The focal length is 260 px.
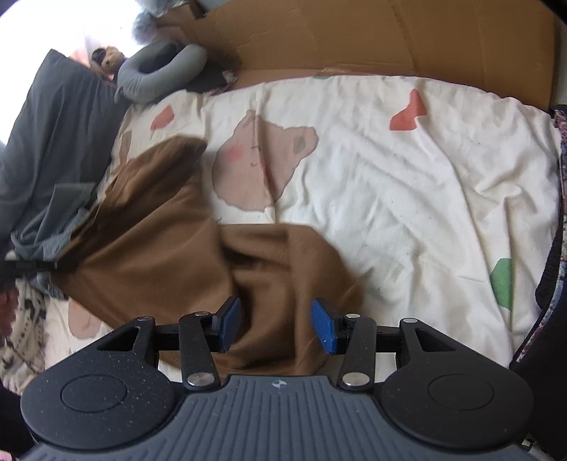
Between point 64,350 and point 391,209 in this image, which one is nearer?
point 391,209

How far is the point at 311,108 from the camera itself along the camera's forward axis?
369mm

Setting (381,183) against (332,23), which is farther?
(332,23)

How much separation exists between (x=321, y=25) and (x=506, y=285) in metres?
0.472

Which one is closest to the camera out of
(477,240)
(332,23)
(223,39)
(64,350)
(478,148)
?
(477,240)

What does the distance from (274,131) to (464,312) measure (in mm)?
345

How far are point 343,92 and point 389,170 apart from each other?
184mm

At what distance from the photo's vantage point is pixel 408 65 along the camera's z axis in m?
0.311

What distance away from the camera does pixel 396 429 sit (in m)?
0.040

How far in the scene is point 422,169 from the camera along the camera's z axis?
0.239 m

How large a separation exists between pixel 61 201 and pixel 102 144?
0.213m

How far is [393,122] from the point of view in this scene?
0.285 m

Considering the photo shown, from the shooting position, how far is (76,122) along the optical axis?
21.99 inches

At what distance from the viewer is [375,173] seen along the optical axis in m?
0.267

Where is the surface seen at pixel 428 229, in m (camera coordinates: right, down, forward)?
(0.132, -0.011, 0.211)

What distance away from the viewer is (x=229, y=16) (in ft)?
1.465

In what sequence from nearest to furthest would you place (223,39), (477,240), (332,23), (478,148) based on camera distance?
1. (477,240)
2. (478,148)
3. (332,23)
4. (223,39)

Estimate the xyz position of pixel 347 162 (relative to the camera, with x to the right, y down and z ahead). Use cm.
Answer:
(7.8, -9.1, 29.1)

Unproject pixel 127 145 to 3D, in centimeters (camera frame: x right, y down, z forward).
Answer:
(-42.1, -26.4, 61.5)

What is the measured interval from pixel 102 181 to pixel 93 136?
14.6 cm

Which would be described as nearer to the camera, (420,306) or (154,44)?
(420,306)

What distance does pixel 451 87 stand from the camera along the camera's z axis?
260 mm

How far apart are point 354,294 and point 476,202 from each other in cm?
14.6
